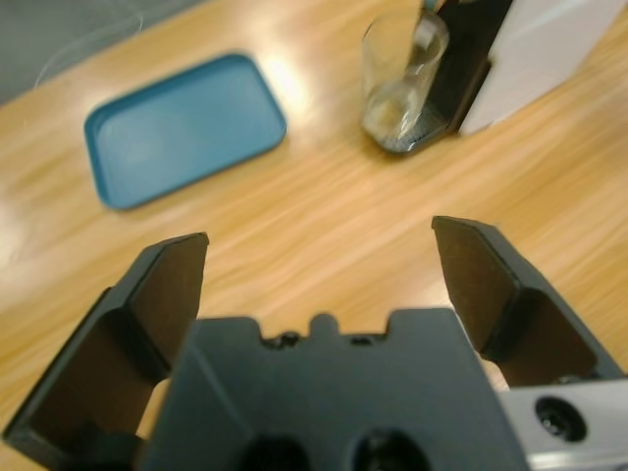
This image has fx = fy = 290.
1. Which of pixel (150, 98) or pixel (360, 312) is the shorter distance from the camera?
pixel (360, 312)
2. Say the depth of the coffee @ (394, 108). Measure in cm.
28.9cm
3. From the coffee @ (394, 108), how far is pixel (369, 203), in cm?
9.8cm
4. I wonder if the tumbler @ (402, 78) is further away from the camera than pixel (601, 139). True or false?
false
